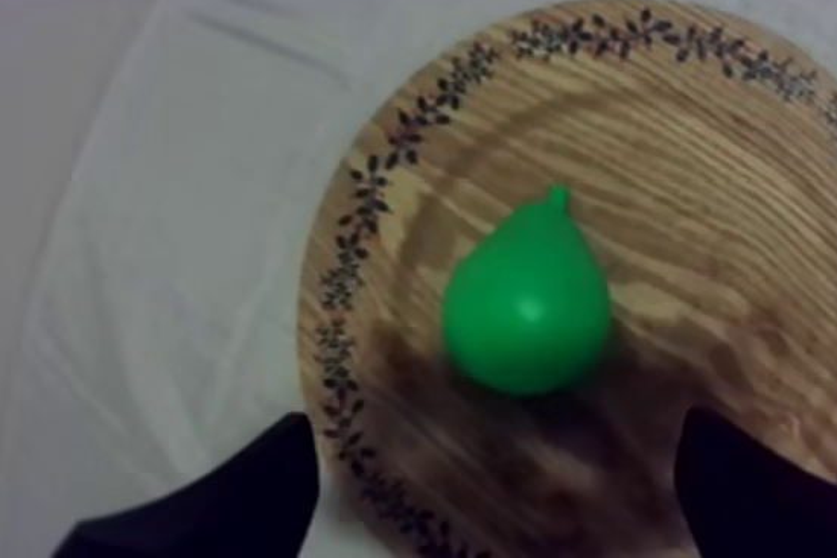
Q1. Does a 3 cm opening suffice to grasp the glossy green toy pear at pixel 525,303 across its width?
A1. nope

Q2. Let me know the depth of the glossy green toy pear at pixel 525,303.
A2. roughly 0.235 m

